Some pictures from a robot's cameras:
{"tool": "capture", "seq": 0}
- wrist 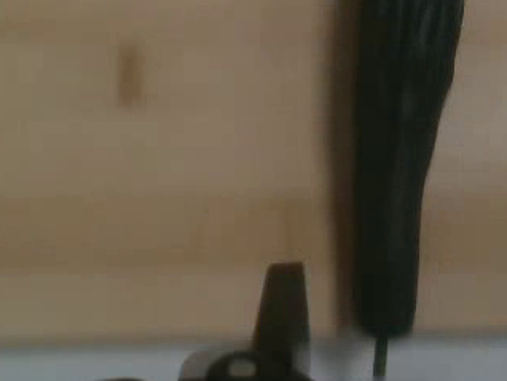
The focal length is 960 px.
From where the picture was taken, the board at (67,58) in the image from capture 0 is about 12.3 in away.
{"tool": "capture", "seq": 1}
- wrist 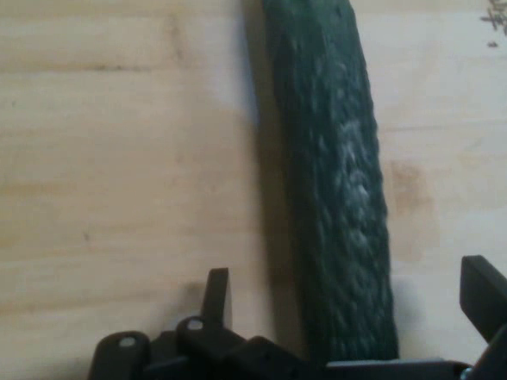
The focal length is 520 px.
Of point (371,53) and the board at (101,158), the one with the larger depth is point (371,53).
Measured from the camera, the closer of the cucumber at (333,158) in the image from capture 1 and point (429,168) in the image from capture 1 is the cucumber at (333,158) in the image from capture 1.
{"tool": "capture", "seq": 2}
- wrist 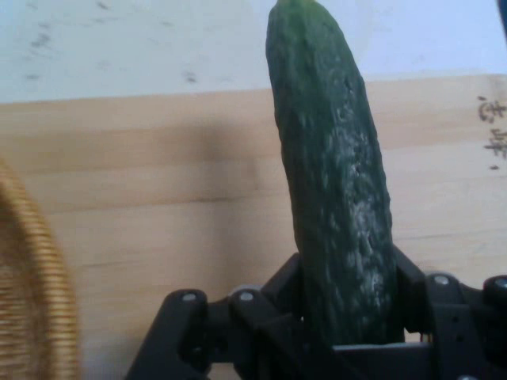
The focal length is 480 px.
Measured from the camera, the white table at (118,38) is 11.8 in away.
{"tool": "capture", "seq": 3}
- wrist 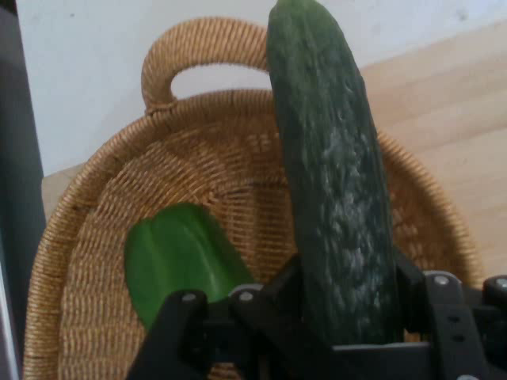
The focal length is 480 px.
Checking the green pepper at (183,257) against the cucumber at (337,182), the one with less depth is the cucumber.
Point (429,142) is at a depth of 12.2 in.
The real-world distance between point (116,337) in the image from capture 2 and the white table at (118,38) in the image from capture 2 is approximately 7.0 in.
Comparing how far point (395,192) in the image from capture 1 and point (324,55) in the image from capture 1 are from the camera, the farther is point (395,192) in the image from capture 1.
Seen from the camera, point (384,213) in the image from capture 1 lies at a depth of 7.7 in.
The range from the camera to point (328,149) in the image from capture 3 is 5.8 in.
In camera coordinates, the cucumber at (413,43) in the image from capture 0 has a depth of 11.9 in.
